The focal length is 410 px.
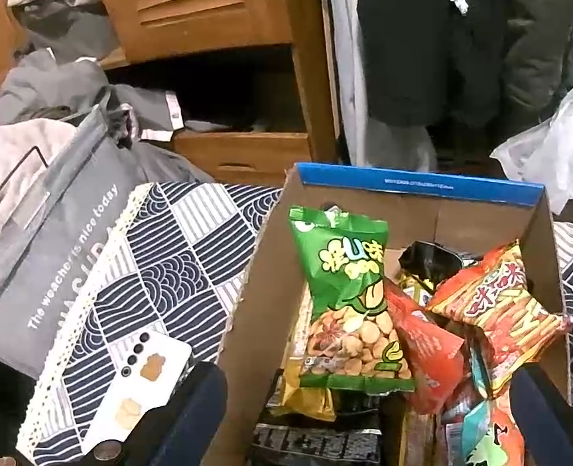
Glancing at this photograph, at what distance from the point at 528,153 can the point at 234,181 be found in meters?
0.66

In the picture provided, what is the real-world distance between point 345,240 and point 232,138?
66.2 centimetres

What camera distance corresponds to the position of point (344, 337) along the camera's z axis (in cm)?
23.6

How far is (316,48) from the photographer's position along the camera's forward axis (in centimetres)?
70.2

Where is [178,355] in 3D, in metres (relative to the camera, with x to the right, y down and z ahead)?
(-0.114, 0.122, 0.395)

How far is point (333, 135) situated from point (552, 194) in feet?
1.59

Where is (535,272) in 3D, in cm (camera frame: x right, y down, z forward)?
(20.6, 3.2, 29.2)

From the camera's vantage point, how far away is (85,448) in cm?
34.0

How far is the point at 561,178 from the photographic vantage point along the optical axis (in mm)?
448

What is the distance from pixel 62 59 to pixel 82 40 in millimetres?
91

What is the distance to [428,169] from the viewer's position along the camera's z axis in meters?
0.85

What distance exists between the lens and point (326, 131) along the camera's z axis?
0.82 metres

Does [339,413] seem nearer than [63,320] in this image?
Yes

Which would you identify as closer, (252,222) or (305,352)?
(305,352)

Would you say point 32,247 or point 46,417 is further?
point 32,247

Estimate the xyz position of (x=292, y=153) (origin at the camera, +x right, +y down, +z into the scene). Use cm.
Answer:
(0.9, -16.5, 84.3)

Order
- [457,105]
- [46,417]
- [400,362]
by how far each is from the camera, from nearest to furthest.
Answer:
[400,362] < [46,417] < [457,105]

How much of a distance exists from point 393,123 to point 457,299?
15.77 inches

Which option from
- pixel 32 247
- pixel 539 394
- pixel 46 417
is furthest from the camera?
pixel 32 247

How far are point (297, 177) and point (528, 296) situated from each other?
0.744 feet

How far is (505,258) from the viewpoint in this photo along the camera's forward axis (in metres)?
0.23

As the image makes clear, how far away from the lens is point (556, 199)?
456 millimetres

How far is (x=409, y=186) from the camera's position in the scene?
0.34 meters
